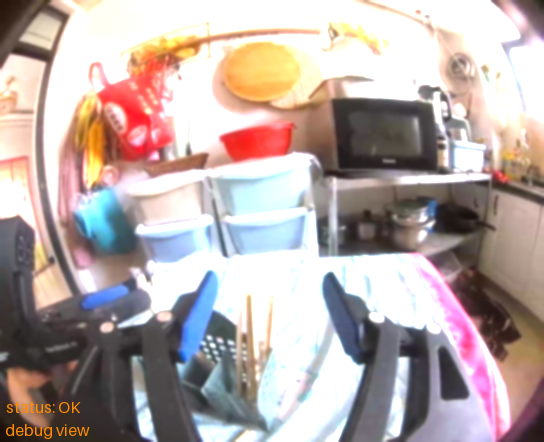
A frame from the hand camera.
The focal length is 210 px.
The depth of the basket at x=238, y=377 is 195 millimeters.
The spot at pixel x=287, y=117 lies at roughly 926 millimeters from the camera.
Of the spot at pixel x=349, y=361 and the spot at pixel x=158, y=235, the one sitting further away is the spot at pixel x=158, y=235.
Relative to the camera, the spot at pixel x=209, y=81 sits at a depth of 842 millimeters.
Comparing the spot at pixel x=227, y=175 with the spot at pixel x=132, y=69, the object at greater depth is the spot at pixel x=132, y=69.
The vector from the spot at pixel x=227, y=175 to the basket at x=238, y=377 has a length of 564 millimeters.
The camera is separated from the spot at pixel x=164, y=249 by 746 millimeters.
